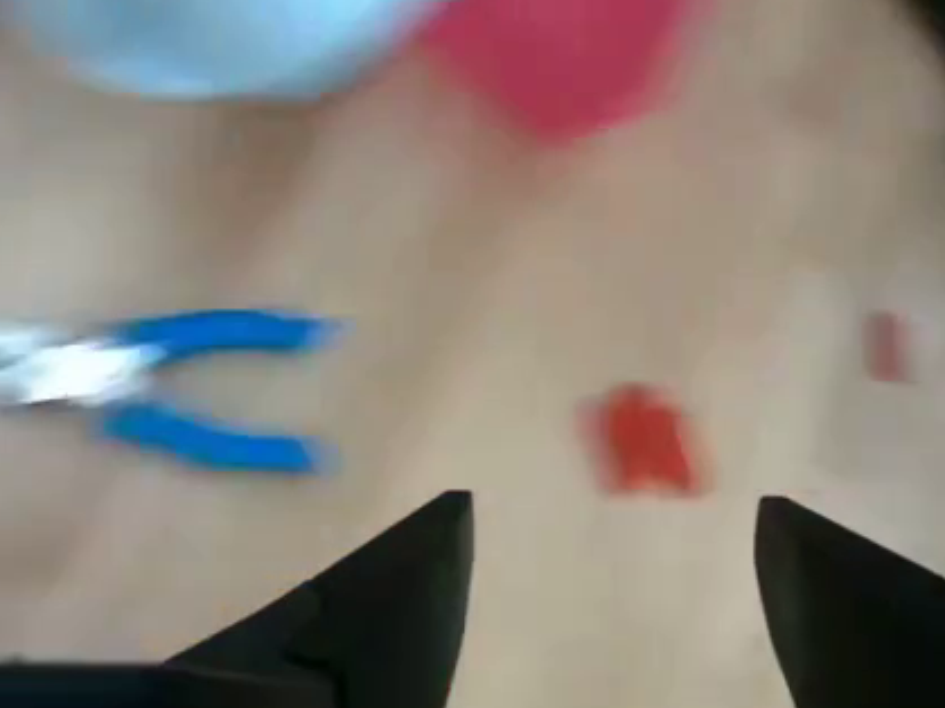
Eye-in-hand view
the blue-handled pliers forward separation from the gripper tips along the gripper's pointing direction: 137 mm
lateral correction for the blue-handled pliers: 182 mm left
